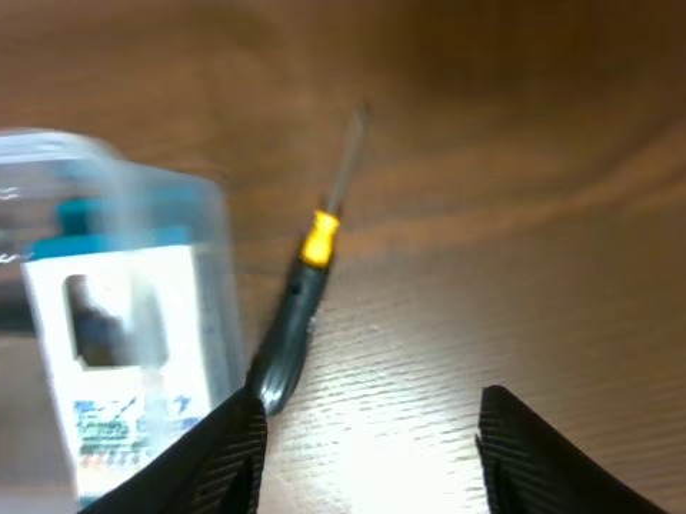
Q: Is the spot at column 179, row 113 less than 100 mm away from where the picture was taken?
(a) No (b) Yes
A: (a)
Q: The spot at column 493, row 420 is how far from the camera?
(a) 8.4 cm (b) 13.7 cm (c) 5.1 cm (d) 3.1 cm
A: (a)
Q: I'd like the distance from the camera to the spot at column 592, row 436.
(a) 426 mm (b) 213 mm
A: (b)
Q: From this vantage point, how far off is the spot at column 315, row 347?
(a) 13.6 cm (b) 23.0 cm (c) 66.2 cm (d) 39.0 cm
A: (b)
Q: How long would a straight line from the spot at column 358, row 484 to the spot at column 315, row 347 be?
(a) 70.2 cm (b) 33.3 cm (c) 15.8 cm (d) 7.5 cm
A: (d)
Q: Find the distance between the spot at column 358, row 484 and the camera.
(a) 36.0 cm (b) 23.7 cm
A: (b)
